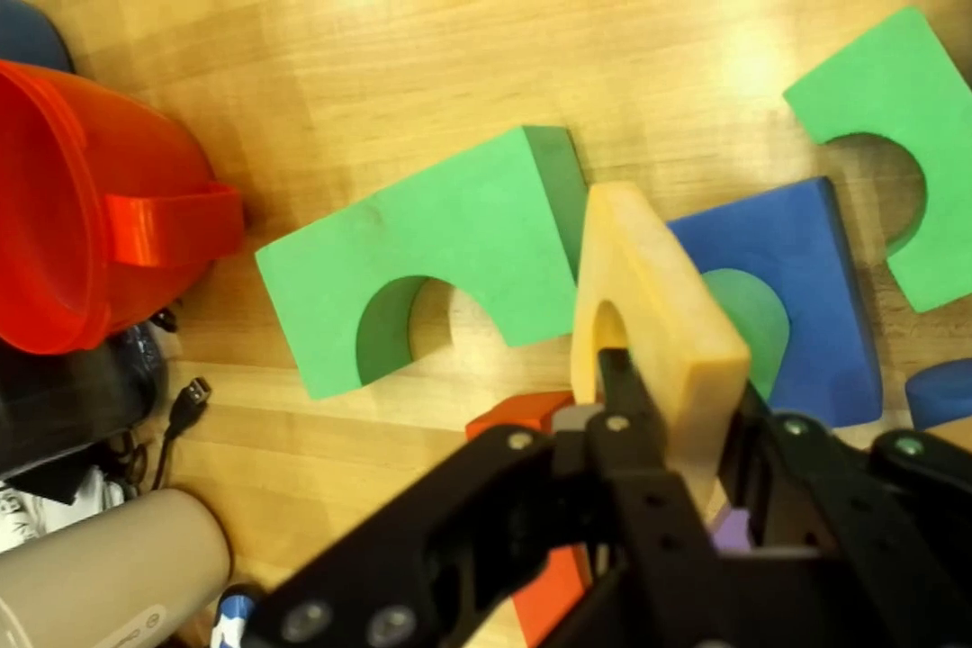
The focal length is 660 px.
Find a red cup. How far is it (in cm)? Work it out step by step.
Position in the image: (108, 219)
Edge pixels: (109, 90), (109, 333)
Span in the image = 333 − 90 = 243 px
Physical span ≈ 11.4 cm
Distance = focal length × physical span / span in the image = 660 × 11.4 / 243 = 31.0 cm
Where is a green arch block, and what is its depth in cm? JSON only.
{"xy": [888, 91], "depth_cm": 17.6}
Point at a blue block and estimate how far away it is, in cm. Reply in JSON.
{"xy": [772, 235], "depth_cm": 19.8}
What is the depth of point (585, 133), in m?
0.257
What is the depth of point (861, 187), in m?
0.219
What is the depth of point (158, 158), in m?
0.314
